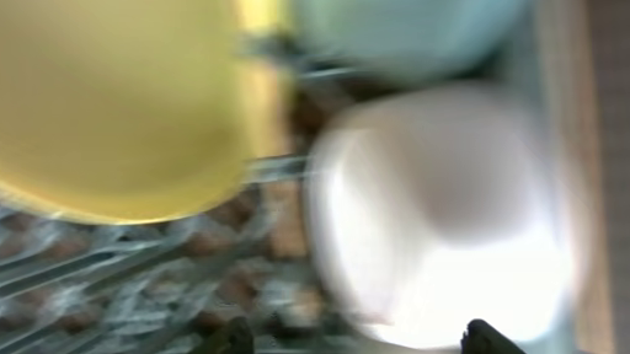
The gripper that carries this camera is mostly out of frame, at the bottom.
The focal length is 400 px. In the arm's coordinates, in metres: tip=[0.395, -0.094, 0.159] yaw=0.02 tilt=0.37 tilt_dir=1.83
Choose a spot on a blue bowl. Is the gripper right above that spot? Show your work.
Blue bowl: at (394, 19)
Spot straight below the gripper: (379, 227)
Offset right in the picture: about 0.007 m
Offset up in the picture: about 0.123 m
Picture right, in the arm's axes = (cos(yaw), sin(yaw)) = (cos(0.02), sin(0.02)) = (1.000, 0.020)
Picture up, in the arm's axes = (-sin(yaw), cos(yaw)) = (-0.020, 1.000)
Move = offset right * picture right + offset up * picture up = 0.007 * (1.000, 0.020) + 0.123 * (-0.020, 1.000) = (0.005, 0.123) m
New position = tip + move = (0.395, -0.094) + (0.005, 0.123) = (0.400, 0.029) m
Length of the move = sqrt(0.005^2 + 0.123^2) = 0.123 m
Lined up (within 0.02 m)? 0.123 >= 0.02, so no
